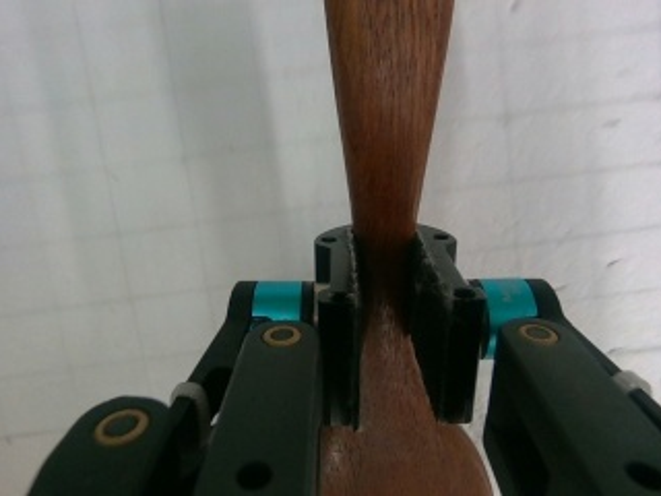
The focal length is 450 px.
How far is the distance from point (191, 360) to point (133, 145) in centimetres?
6.7

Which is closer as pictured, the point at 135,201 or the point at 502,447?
the point at 502,447

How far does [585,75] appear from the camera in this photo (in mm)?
130

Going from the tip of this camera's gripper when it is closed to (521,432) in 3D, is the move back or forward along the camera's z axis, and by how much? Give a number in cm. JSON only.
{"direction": "back", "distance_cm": 4.8}

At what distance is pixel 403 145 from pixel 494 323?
3.5cm

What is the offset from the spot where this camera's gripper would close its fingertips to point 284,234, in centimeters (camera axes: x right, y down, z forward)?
(-2.4, -1.0, 2.4)

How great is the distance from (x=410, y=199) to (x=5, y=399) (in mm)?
143

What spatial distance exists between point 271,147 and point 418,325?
0.07m

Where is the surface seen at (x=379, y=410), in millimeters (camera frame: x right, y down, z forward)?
(12, 39, 109)

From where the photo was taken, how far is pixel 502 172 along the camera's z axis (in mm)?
134

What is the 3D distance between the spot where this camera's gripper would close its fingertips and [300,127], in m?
0.05

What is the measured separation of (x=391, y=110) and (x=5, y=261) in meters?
0.13

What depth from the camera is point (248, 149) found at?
0.433 feet

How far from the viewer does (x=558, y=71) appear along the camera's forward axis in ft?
0.43

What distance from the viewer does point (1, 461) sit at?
0.14 meters

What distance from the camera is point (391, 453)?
113 mm

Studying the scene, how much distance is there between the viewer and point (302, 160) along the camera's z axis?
0.435ft

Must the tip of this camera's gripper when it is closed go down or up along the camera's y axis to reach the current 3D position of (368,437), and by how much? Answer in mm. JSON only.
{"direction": "down", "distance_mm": 41}

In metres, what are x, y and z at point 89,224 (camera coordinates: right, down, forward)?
(-0.072, -0.007, 0.134)

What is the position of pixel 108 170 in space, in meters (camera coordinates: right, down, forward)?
(-0.065, -0.023, 0.132)

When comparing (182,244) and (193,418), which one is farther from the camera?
(182,244)

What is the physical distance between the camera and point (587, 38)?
0.422 feet

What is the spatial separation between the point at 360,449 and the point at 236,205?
76mm

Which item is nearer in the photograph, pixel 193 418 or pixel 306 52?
pixel 193 418

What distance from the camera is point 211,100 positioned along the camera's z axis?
0.13m
